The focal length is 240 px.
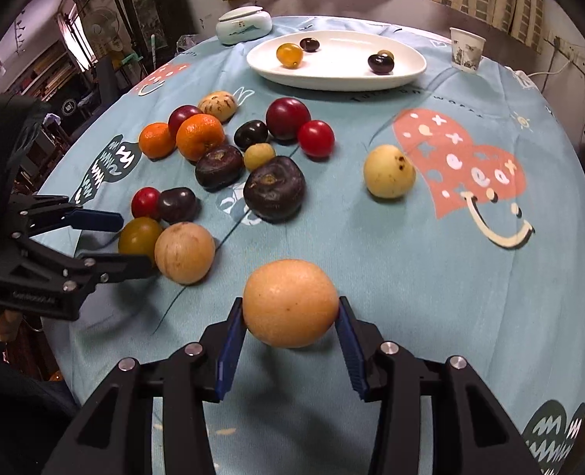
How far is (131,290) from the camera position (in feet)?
0.503

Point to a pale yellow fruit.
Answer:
(389, 170)

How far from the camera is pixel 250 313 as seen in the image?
101 millimetres

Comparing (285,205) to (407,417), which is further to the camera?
(285,205)

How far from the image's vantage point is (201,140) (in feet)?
0.609

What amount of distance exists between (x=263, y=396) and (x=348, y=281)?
0.280 ft

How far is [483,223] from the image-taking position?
142mm

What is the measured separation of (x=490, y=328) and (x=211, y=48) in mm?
693

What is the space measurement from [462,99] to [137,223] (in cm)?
38.9

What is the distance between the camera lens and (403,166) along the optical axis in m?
0.138

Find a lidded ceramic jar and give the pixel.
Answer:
(243,24)

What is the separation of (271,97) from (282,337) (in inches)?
10.04

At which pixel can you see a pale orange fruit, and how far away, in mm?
(290, 303), 96 mm

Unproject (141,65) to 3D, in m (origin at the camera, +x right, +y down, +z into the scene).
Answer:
(-1.205, -1.391, 1.245)

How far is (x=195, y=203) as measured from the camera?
173 millimetres

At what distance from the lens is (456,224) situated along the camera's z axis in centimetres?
14.6

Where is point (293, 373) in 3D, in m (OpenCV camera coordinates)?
(0.001, 0.076, 0.118)

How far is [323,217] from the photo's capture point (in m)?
0.164

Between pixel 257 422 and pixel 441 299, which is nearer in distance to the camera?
pixel 257 422

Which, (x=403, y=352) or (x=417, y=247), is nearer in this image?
(x=403, y=352)
